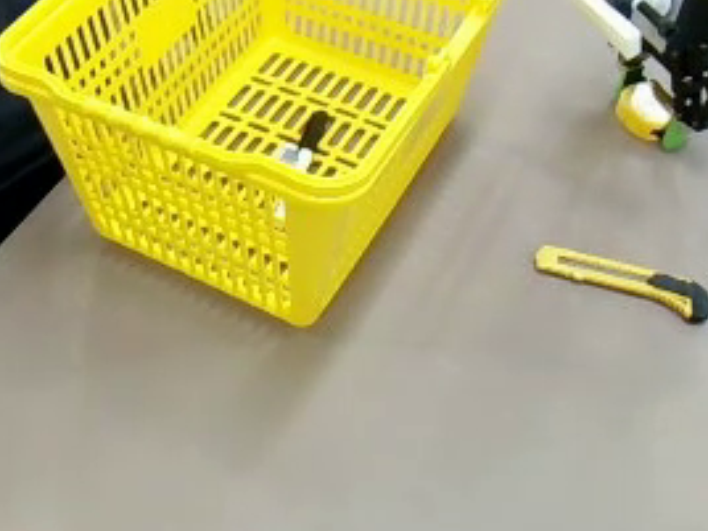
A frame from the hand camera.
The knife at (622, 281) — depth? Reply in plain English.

The knife at (622, 281) is at a depth of 727 mm.

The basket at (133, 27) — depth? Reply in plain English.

The basket at (133, 27) is at a depth of 681 mm.

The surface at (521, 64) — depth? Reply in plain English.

The surface at (521, 64) is at a depth of 893 mm.

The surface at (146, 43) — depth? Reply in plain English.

The surface at (146, 43) is at a depth of 701 mm.

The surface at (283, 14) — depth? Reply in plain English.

The surface at (283, 14) is at a depth of 852 mm.

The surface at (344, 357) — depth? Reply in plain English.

The surface at (344, 357) is at a depth of 669 mm.

